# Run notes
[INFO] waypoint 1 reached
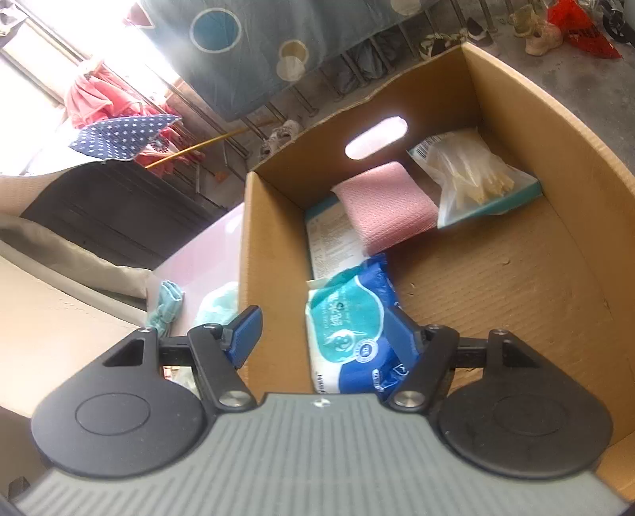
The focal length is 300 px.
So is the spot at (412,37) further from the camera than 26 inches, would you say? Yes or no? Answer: yes
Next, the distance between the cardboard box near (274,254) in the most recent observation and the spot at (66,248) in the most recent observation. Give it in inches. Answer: around 21.8 inches
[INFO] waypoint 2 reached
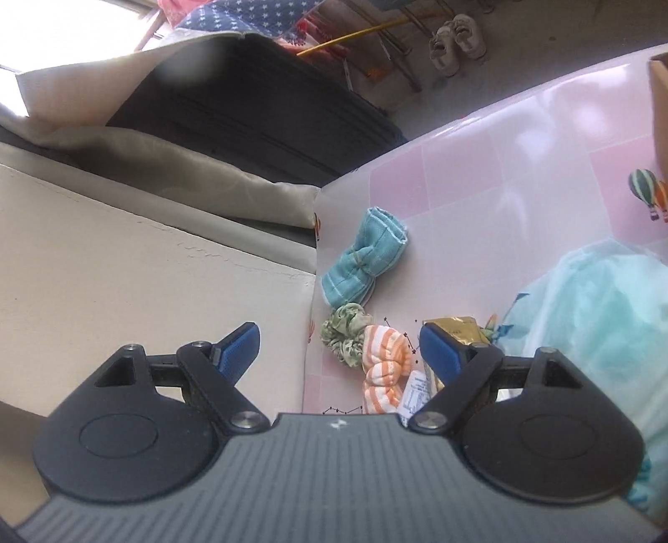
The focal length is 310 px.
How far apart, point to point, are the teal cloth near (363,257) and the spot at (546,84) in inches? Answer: around 12.3 inches
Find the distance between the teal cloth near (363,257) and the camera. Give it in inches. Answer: around 15.0 inches
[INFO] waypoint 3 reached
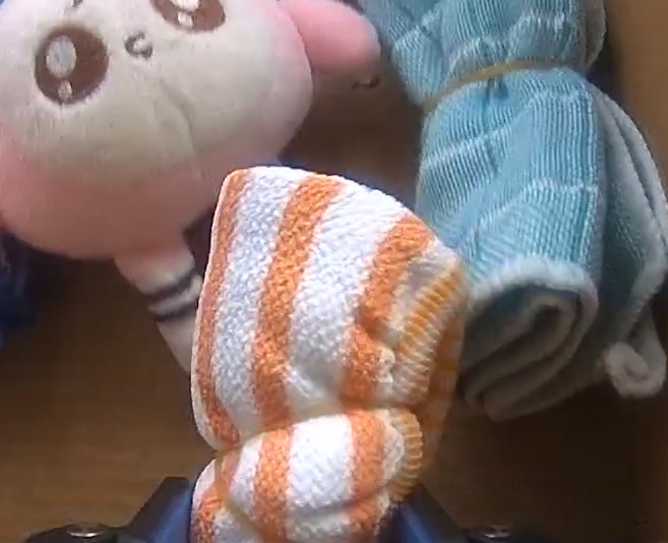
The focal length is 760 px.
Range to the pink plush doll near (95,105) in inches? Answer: around 6.8 inches
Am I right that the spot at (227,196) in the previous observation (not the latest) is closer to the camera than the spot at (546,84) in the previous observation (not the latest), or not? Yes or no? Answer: no
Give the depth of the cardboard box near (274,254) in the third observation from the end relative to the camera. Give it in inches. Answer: around 11.3 inches
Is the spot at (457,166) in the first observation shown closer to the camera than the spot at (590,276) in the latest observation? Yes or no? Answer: no
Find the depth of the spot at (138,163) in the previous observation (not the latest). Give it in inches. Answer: around 14.0 inches
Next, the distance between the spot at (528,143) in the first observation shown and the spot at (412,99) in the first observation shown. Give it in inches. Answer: around 5.1 inches
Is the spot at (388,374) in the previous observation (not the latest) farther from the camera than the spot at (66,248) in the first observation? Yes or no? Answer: no
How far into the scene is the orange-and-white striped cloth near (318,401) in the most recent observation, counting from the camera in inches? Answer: around 4.7 inches
